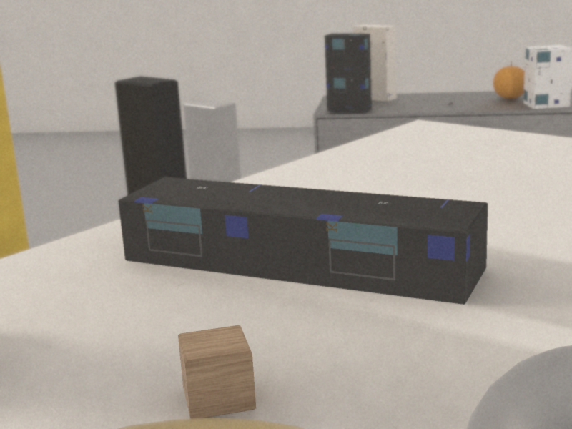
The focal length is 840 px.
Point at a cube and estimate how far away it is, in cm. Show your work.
Position in the image: (217, 372)
Endpoints: (182, 377), (252, 366)
Span in the image = √((252 − 182)² + (377 − 366)²) = 71 px
Actual span ≈ 2.6 cm
Distance = focal length × actual span ÷ span in the image = 840 × 2.6 ÷ 71 = 30.8 cm
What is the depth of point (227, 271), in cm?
44.5
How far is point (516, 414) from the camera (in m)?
0.199
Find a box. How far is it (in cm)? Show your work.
Position in the image: (310, 236)
Endpoints: (121, 225), (486, 254)
Span in the image = √((486 − 121)² + (254 − 225)²) = 366 px
Actual span ≈ 19.8 cm
Distance = focal length × actual span ÷ span in the image = 840 × 19.8 ÷ 366 = 45.4 cm
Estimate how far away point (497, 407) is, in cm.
20.6
